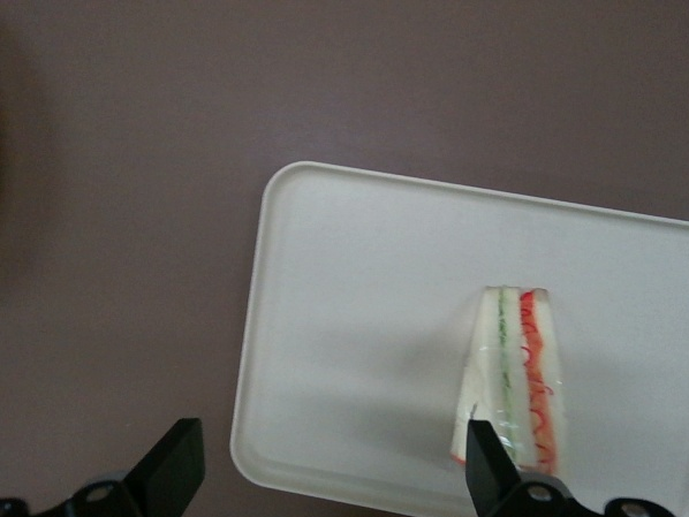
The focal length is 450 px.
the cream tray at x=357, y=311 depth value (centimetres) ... 35.6
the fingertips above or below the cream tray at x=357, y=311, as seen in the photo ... below
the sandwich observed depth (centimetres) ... 29.2
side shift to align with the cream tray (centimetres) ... right: 0.2
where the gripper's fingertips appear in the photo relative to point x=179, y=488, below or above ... above
